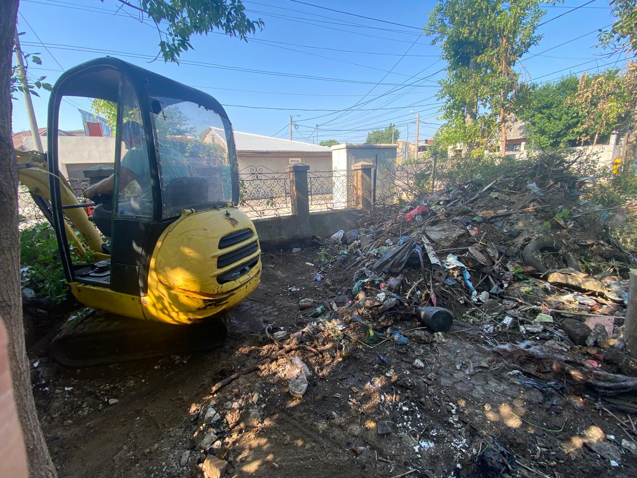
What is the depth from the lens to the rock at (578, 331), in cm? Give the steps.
Edges: (562, 321), (589, 335)
Physical size parallel to the image plane ≈ 32.5 cm
Size in pixels = sqrt((589 - 562)^2 + (335 - 321)^2) = 30 px
Focal length ≈ 290 px
Depth = focal length * physical size / size in pixels = 290 * 32.5 / 30 = 314.2 cm
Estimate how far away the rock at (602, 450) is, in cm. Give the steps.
Edges: (584, 442), (620, 456)
Physical size parallel to the image plane ≈ 26.7 cm
Size in pixels = sqrt((620 - 584)^2 + (456 - 442)^2) = 39 px
Depth = focal length * physical size / size in pixels = 290 * 26.7 / 39 = 198.5 cm
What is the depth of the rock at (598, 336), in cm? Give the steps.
Edges: (598, 323), (598, 347)
Physical size parallel to the image plane ≈ 24.3 cm
Size in pixels = 347 - 323 = 24 px
Depth = focal length * physical size / size in pixels = 290 * 24.3 / 24 = 293.6 cm
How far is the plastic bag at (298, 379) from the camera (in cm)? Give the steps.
Edges: (297, 356), (297, 397)
Physical size parallel to the image plane ≈ 36.7 cm
Size in pixels = 397 - 356 = 41 px
Depth = focal length * physical size / size in pixels = 290 * 36.7 / 41 = 259.6 cm
